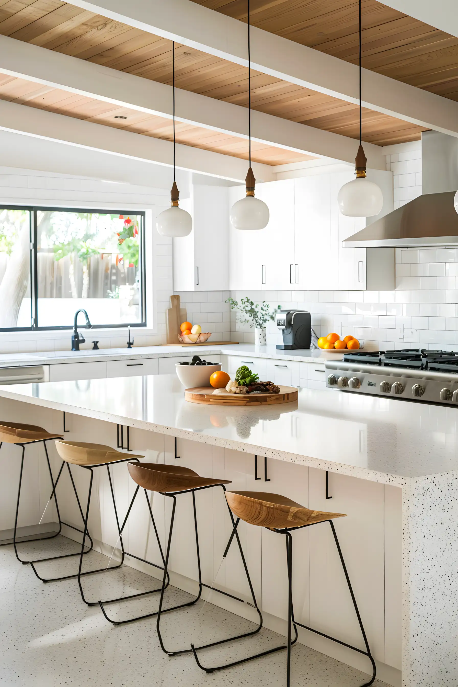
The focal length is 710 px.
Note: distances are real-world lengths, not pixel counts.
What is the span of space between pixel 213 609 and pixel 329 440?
1232 millimetres

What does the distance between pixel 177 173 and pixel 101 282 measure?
126 cm

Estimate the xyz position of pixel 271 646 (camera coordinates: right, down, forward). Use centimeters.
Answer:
(18, 125, 295)

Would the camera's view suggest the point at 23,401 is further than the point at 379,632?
Yes

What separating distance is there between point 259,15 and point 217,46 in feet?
0.80

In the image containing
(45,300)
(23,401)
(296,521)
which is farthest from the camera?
(45,300)

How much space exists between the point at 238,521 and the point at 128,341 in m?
4.00

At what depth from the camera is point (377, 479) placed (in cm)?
214

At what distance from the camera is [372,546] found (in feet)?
8.59

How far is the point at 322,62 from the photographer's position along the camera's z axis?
3775mm

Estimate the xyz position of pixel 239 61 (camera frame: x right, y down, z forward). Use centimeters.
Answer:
(5, -135, 342)

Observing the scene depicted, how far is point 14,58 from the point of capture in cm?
371

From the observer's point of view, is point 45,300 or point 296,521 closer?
point 296,521

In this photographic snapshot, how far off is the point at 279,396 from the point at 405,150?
3.06 meters

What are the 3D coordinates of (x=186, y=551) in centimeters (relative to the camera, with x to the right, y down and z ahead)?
(-21, 103, 353)

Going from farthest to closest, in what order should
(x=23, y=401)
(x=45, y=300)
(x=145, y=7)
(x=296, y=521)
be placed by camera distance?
(x=45, y=300)
(x=23, y=401)
(x=145, y=7)
(x=296, y=521)

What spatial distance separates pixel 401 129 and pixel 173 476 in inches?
138

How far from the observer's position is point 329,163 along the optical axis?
6277 millimetres

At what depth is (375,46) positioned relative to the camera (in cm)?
363

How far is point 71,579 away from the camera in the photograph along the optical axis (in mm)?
3770

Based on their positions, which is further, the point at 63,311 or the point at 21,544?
the point at 63,311

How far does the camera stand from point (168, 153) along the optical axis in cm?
575

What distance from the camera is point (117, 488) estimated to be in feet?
13.1
